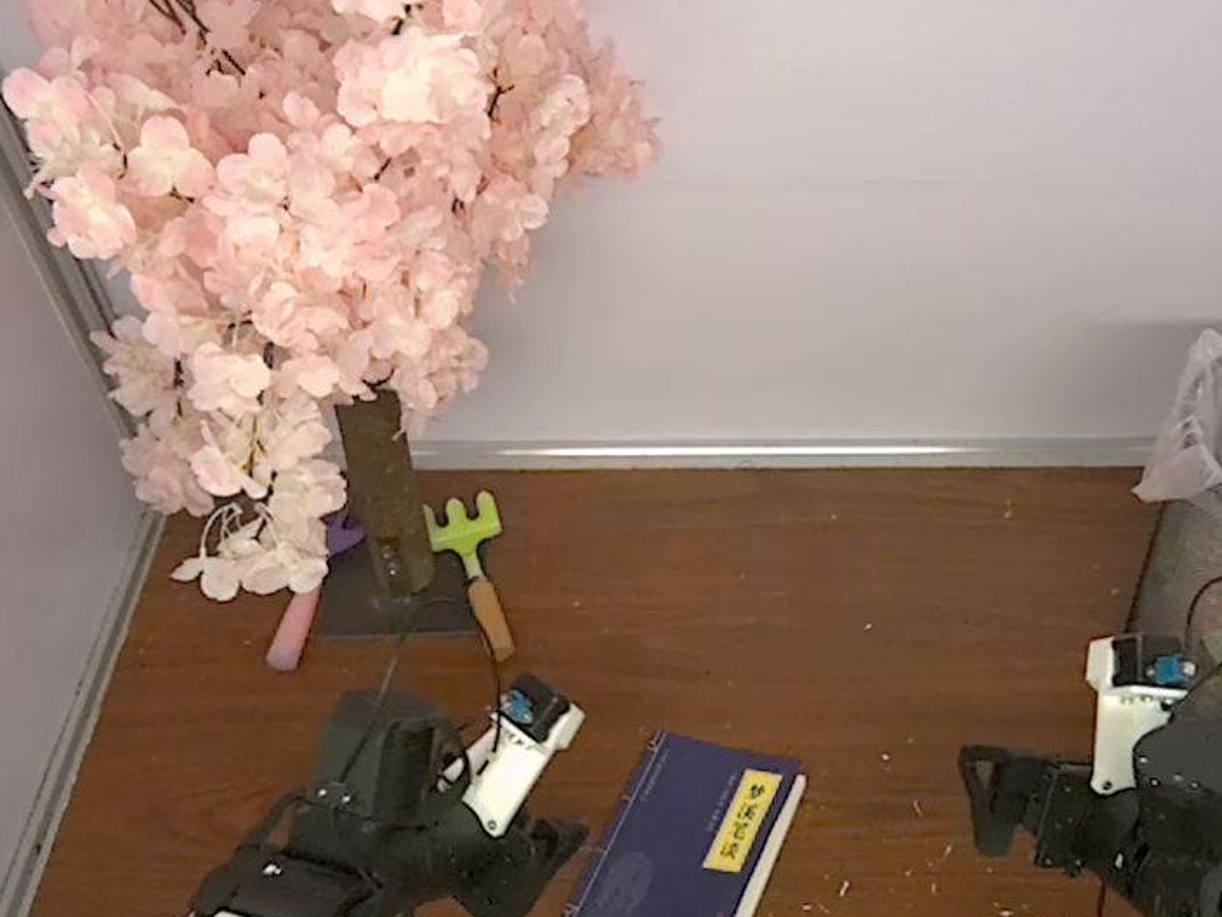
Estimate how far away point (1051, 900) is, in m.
0.944
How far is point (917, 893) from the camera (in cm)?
94.9
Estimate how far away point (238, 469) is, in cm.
73.9
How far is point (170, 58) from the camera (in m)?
0.771
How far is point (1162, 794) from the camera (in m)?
0.606
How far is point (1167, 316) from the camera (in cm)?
112.4
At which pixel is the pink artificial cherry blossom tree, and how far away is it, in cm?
(332, 82), 63.1 cm
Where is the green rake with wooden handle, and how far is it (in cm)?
(460, 530), 116.0 cm
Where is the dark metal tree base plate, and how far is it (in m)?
(368, 591), 1.131 m
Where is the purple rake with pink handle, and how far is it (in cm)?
(289, 643), 107.5 cm
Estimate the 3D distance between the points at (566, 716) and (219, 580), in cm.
22.9
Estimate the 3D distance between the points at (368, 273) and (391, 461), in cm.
33.7
